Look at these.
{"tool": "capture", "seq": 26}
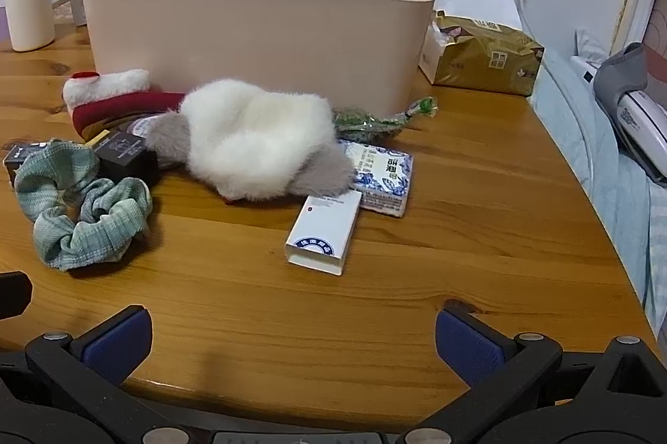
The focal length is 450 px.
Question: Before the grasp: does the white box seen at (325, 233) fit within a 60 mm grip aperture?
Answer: yes

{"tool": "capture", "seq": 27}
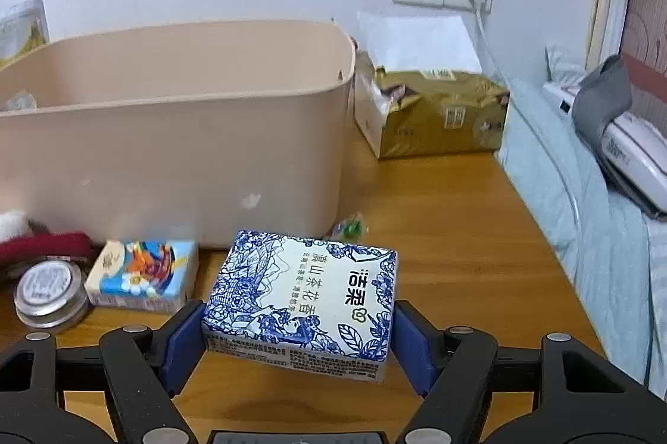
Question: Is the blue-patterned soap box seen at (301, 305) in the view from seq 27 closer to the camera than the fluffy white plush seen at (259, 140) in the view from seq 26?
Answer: yes

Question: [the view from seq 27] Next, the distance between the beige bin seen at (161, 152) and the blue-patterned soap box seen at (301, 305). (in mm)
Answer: about 147 mm

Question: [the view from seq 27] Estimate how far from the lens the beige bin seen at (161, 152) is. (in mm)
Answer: about 239 mm

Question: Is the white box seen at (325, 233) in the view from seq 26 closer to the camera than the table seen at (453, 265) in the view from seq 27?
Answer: yes

